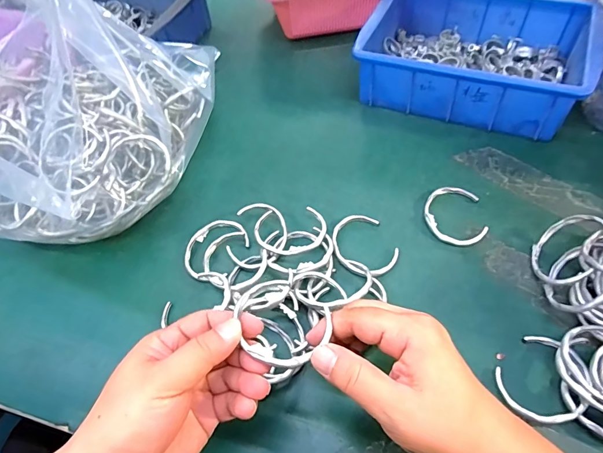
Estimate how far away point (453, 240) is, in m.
0.374
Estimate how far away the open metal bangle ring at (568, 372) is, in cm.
28.0
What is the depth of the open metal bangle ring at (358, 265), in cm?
36.5
